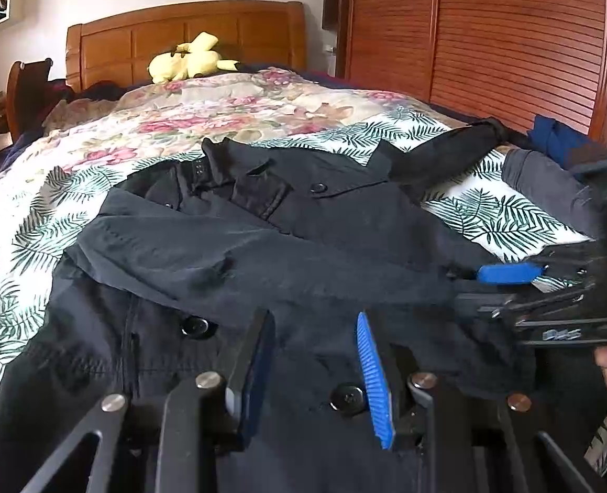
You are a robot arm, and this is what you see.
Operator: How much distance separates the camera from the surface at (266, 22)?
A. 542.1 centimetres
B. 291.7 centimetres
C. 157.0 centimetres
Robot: C.
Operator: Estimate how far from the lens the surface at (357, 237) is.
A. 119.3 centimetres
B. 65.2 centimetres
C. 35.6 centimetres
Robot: C.
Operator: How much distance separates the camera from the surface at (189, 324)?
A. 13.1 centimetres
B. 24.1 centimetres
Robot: B.
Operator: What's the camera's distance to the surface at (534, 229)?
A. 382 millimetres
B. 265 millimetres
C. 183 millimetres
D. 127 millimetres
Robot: A.
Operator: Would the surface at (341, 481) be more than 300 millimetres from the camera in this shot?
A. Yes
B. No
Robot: B.
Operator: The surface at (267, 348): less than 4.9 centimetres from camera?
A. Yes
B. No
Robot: B.
